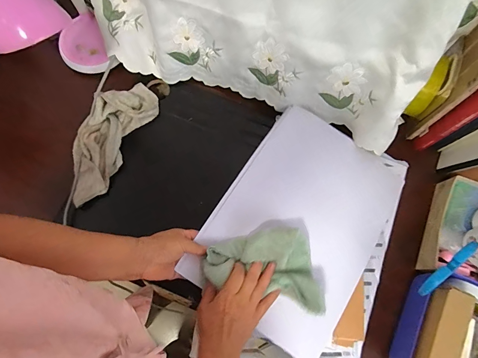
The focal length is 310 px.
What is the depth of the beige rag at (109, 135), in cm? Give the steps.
Endpoints: (148, 89), (72, 203)
Real span ≈ 26.5 cm
Span in pixels = √((148 - 72)² + (203 - 89)²) = 137 px
Depth = focal length · real span / span in pixels = 310 · 26.5 / 137 = 60.0 cm
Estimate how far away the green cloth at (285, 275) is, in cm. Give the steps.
Endpoints: (202, 259), (324, 291)
Real span ≈ 19.6 cm
Span in pixels = √((324 - 202)² + (291 - 259)²) = 126 px
Depth = focal length · real span / span in pixels = 310 · 19.6 / 126 = 48.2 cm
